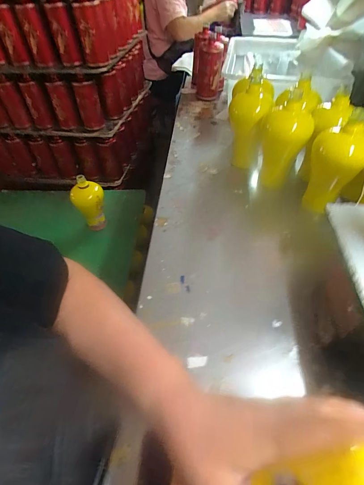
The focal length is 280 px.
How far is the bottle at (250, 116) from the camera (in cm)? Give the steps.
Edges: (262, 69), (231, 157)
True span ≈ 23.0 cm
Span in the image = √((262 − 231)² + (157 − 69)²) = 93 px
Distance from the camera = focal length × true span ÷ span in the image = 280 × 23.0 ÷ 93 = 69.2 cm
